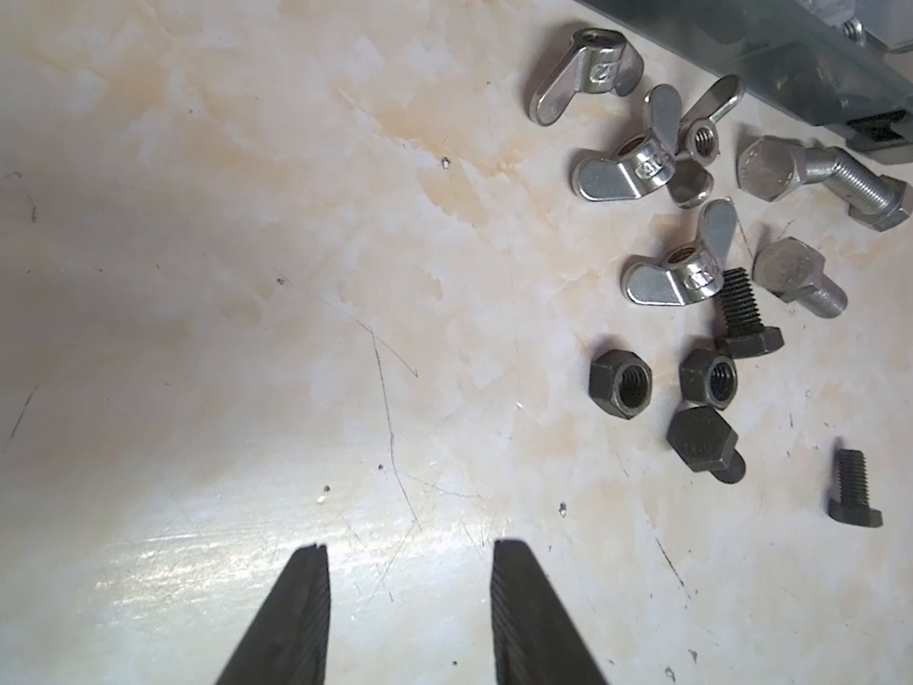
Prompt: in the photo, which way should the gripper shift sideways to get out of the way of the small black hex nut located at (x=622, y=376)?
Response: Left

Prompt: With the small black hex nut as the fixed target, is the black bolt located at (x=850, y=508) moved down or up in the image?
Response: Up

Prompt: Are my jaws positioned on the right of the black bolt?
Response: No

